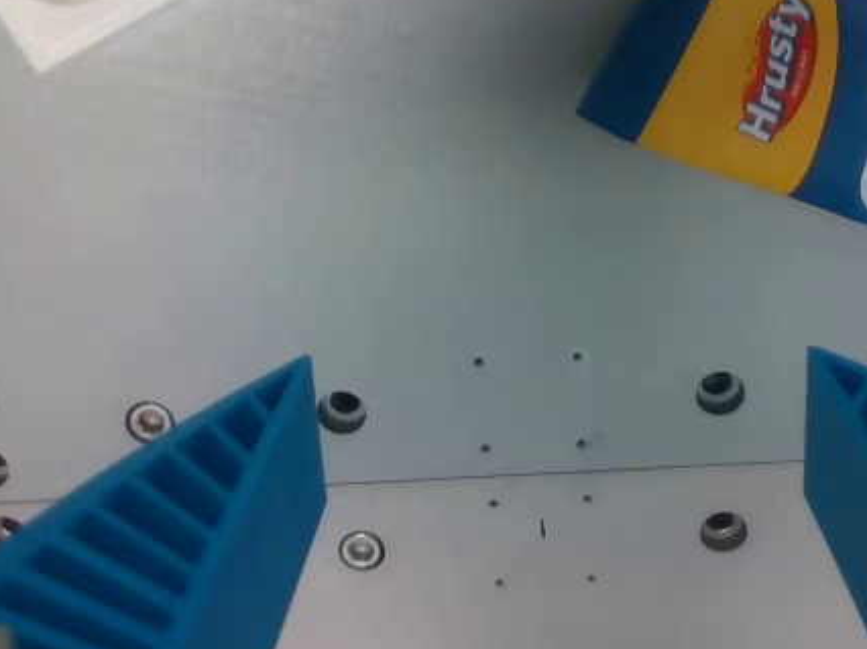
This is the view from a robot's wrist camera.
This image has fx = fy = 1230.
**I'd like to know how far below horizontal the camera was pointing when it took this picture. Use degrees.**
66

